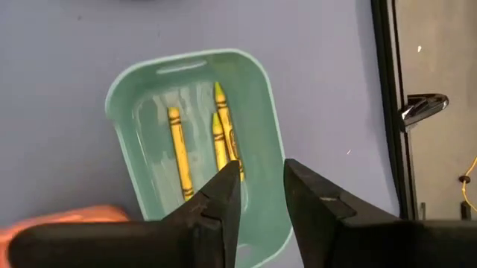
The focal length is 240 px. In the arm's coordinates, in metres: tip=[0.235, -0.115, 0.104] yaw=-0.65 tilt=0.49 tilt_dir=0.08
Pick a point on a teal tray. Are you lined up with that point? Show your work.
Teal tray: at (264, 126)
Spot straight below the gripper: (203, 151)
Error right in the picture ≈ 0.036 m
Error up in the picture ≈ 0.022 m
Picture right, in the arm's axes = (cos(yaw), sin(yaw)) = (cos(-0.65), sin(-0.65)) = (0.796, -0.605)
Picture up, in the arm's axes = (-sin(yaw), cos(yaw)) = (0.605, 0.796)
Move = error right · picture right + error up · picture up = 0.036 · (0.796, -0.605) + 0.022 · (0.605, 0.796) = (0.042, -0.004) m
New position = tip + move = (0.235, -0.115) + (0.042, -0.004) = (0.277, -0.119) m
Distance to move = √(0.042² + (-0.004)²) = 0.042 m
Lined up (within 0.02 m)? 0.042 ≥ 0.02, so no
